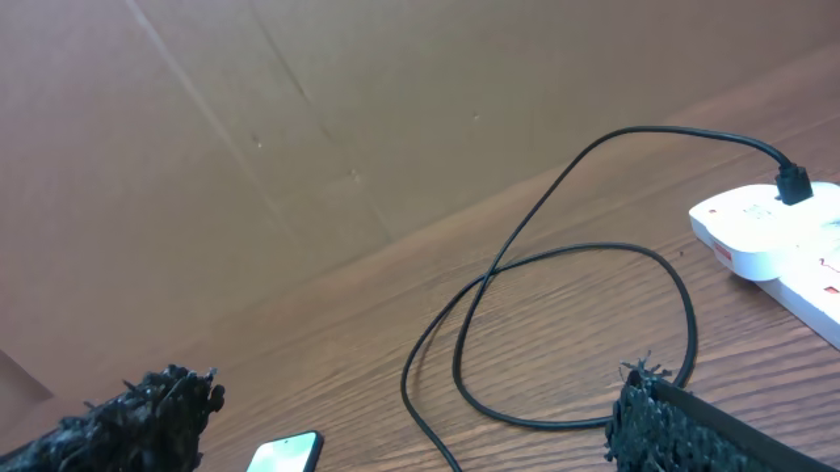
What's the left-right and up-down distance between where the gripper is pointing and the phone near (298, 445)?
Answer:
4.1 inches to the left, 10.0 inches down.
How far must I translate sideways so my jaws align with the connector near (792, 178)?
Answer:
8.6 inches to the right.
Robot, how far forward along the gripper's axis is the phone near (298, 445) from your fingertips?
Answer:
7.5 inches.
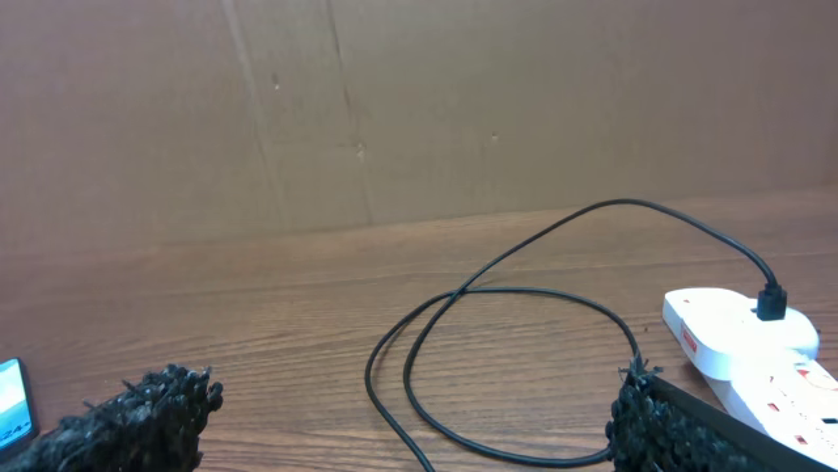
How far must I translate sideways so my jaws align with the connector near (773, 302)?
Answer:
8.8 inches to the right.
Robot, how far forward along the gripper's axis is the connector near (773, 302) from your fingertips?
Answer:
6.0 inches.
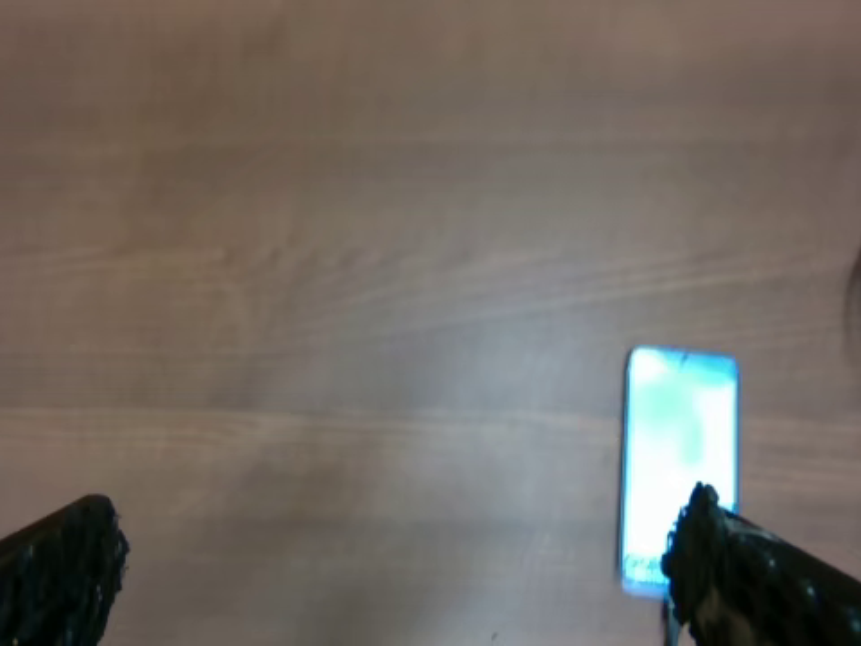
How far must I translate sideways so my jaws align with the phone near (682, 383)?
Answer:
7.6 inches to the right.
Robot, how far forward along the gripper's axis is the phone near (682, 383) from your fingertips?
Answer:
10.8 inches.
